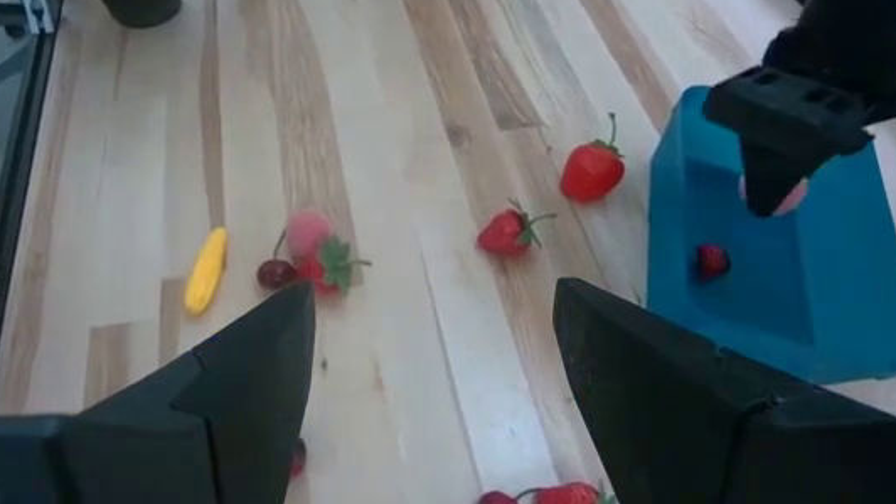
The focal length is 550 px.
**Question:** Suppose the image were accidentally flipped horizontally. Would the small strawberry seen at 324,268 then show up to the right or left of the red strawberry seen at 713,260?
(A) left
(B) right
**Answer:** (B) right

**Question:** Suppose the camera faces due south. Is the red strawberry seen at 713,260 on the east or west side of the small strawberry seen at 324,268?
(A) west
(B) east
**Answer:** (A) west

